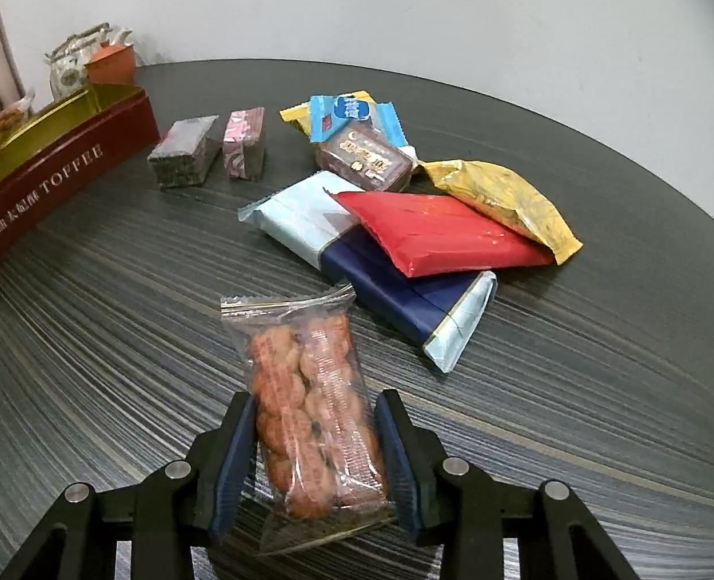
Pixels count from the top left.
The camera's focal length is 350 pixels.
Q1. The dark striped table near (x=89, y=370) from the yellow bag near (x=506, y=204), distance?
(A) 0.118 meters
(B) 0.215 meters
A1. B

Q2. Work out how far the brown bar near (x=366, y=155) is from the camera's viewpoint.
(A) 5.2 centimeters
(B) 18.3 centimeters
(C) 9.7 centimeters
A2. B

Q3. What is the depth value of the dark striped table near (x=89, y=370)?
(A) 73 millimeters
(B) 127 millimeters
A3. B

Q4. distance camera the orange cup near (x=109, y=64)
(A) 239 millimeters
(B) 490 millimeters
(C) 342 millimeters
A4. C

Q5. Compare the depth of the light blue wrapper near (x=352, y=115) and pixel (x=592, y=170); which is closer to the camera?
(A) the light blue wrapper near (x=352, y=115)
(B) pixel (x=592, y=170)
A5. A

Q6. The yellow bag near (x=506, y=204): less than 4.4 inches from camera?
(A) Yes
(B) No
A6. B

